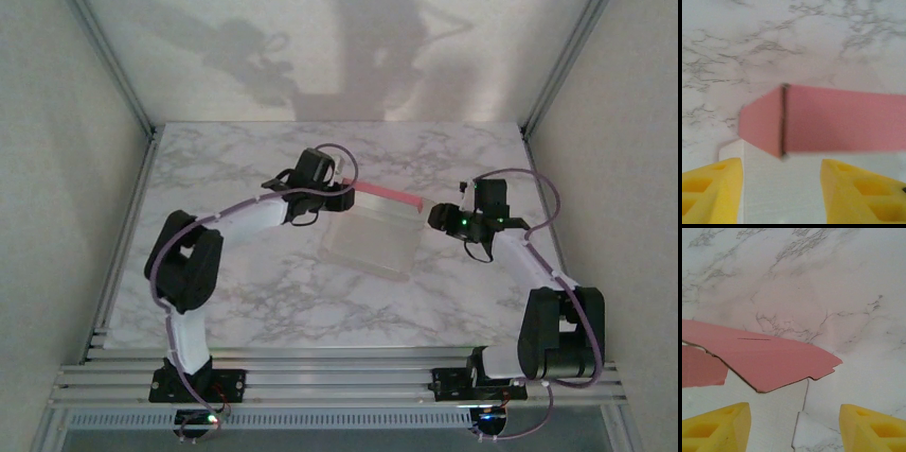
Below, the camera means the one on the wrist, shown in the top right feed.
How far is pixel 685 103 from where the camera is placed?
6.60 inches

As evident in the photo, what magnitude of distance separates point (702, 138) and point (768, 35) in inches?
5.52

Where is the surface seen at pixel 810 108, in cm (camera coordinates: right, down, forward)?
(0.7, -0.2, 7.6)

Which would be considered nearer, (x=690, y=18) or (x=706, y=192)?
(x=706, y=192)

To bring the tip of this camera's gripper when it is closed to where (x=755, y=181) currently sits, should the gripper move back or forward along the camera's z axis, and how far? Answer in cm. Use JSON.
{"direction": "forward", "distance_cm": 8.7}

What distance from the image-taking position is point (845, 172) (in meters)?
0.077

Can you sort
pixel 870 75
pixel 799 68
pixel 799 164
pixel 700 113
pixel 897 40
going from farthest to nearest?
pixel 897 40 → pixel 870 75 → pixel 799 68 → pixel 799 164 → pixel 700 113

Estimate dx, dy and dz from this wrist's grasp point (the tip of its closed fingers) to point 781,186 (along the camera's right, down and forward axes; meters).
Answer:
(-0.007, 0.050, 0.097)

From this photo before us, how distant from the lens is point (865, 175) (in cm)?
7.4

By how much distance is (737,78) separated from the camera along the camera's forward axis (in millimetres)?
193

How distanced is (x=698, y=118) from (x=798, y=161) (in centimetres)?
11.4

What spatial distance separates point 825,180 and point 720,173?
4.8 cm

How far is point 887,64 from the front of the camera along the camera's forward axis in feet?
0.972

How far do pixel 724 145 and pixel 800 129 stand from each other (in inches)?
5.01

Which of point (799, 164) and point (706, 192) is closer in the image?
point (706, 192)

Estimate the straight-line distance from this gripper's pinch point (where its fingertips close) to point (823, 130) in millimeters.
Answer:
33

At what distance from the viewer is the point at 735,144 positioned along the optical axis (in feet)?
0.592

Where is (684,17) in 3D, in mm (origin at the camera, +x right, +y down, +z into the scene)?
(-115, -99, 181)

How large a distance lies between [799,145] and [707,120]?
13.4 centimetres

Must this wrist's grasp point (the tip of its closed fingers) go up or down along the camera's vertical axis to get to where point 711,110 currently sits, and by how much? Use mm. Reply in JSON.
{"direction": "up", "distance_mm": 30}

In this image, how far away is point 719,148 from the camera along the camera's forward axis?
0.173 metres

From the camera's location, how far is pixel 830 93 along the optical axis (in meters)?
0.081

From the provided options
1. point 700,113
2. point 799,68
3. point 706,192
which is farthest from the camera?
point 799,68

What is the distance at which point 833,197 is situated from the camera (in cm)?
7.6

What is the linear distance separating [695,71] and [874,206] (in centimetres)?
18.5

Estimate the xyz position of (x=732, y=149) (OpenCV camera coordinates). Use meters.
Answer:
(-0.062, 0.037, 0.178)

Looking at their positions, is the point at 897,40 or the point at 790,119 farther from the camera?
the point at 897,40
